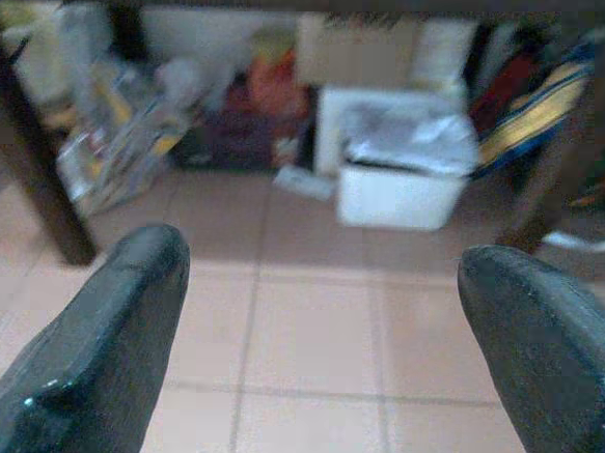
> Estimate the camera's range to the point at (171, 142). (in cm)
108.4
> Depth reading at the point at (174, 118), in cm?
112.2
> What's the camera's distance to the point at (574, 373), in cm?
6.4
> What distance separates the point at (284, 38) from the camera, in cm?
107.0
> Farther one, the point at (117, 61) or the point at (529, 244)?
point at (117, 61)
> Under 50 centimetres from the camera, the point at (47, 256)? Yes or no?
no
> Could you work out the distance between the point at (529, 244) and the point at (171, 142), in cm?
87.6
